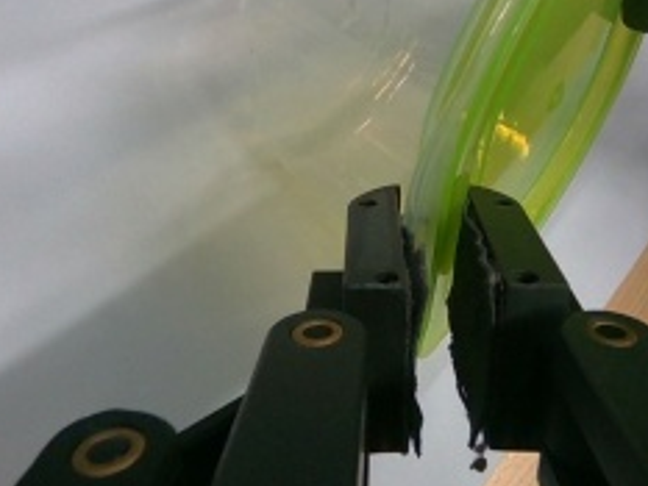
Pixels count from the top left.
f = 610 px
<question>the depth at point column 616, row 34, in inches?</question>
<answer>5.7 in.</answer>
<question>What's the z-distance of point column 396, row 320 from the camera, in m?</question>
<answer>0.078 m.</answer>
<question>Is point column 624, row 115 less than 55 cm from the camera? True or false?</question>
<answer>True.</answer>
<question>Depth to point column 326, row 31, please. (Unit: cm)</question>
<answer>18.9 cm.</answer>
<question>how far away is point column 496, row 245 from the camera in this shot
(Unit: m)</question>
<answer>0.084 m.</answer>
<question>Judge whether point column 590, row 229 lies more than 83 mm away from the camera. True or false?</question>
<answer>True.</answer>
